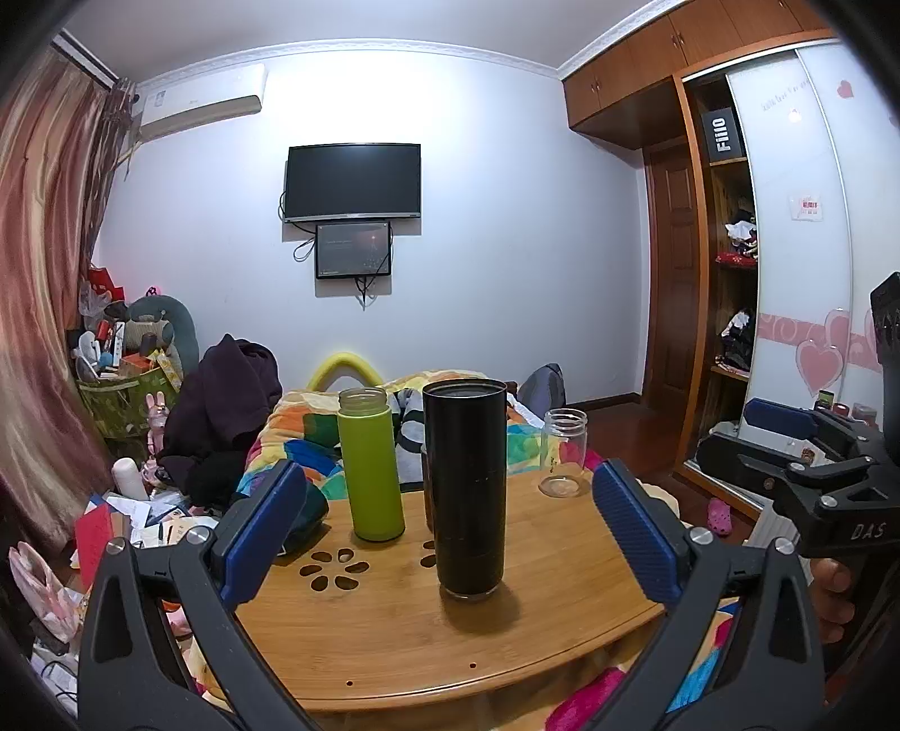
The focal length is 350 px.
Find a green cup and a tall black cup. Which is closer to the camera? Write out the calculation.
Green cup: pixel (372, 464), depth: about 35.8 cm
Tall black cup: pixel (470, 490), depth: about 24.3 cm
Depths: 24.3 < 35.8
Answer: tall black cup
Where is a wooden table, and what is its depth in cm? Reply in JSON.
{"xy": [394, 636], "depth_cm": 22.7}
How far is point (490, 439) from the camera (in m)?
0.24
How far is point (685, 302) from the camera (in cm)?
198.1
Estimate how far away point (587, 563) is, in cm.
30.6
